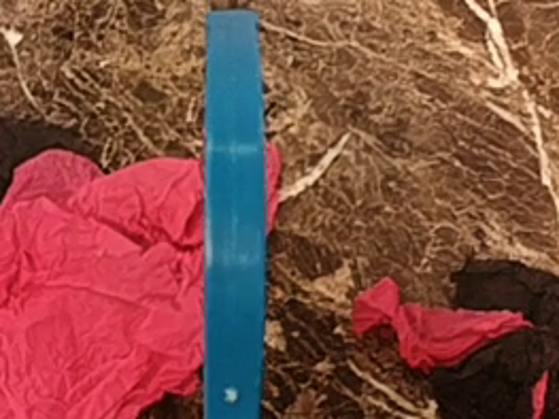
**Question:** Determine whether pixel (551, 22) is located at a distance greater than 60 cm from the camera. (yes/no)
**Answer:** no

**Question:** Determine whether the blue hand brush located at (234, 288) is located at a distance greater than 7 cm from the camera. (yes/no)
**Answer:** yes

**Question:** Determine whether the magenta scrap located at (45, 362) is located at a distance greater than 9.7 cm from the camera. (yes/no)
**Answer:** yes

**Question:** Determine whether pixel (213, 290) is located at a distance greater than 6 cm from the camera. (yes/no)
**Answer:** yes

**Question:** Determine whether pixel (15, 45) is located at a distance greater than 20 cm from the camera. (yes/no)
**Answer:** yes

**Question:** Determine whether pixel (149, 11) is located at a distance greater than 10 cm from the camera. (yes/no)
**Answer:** yes

